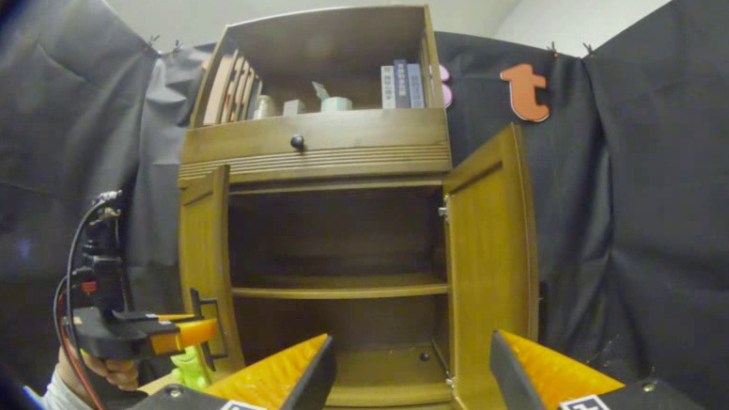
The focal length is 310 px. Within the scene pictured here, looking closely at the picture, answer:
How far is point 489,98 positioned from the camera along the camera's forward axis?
983mm

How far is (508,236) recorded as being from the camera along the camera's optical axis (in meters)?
0.276

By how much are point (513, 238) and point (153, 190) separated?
1.048 m

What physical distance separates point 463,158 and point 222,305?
86.5 centimetres

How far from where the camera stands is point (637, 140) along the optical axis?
0.712 m

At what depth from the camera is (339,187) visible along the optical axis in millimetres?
547

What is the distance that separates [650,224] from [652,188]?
0.448ft

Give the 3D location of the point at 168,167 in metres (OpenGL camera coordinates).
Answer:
(-0.670, 0.144, -0.864)

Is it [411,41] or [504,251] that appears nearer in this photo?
[504,251]

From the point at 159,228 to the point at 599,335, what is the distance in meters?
1.646

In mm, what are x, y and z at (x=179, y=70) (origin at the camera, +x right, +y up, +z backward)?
(-793, 622, -970)

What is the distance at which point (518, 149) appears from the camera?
24.5 centimetres

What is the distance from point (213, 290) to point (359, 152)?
35.9 cm

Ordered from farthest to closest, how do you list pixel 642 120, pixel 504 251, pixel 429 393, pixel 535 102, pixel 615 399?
pixel 535 102
pixel 642 120
pixel 429 393
pixel 504 251
pixel 615 399

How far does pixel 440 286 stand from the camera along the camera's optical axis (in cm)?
51.2

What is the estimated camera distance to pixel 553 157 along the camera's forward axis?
90.5 centimetres

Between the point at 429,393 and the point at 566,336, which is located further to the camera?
the point at 566,336

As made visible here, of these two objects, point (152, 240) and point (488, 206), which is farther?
point (152, 240)

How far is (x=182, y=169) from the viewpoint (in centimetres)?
56.1

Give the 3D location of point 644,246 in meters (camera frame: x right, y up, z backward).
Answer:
(0.907, -0.152, -0.662)

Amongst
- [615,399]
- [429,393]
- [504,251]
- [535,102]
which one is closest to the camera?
[615,399]

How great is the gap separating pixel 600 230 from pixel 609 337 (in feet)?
1.606

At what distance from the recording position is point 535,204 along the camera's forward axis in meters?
0.879
